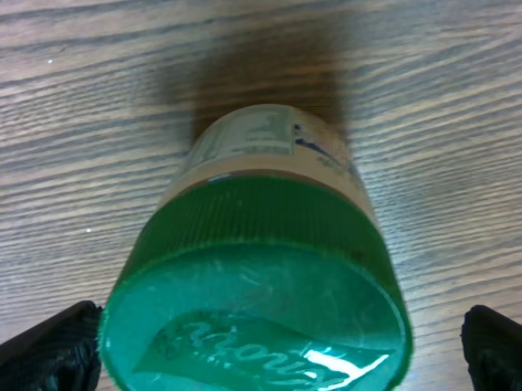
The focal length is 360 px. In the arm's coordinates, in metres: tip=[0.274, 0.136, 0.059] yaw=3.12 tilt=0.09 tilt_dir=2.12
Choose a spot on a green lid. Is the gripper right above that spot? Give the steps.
Green lid: at (254, 306)
Where the gripper would land: (285, 198)
Gap right in the picture: about -0.008 m
Gap up in the picture: about 0.026 m (as if seen from straight overhead; perspective puts the point's pixel below the landing spot)
Picture right, in the arm's axes = (cos(yaw), sin(yaw)) = (cos(3.12), sin(3.12)) = (-1.000, 0.022)
Picture up, in the arm's axes = (-sin(yaw), cos(yaw)) = (-0.022, -1.000)
Move = gap right * picture right + gap up * picture up = -0.008 * (-1.000, 0.022) + 0.026 * (-0.022, -1.000) = (0.007, -0.026) m
Target = tip + move = (0.274, 0.136) + (0.007, -0.026) = (0.281, 0.110) m
Distance to move = sqrt(0.007^2 + (-0.026)^2) = 0.027 m
Lined up (within 0.02 m)? 0.027 >= 0.02, so no
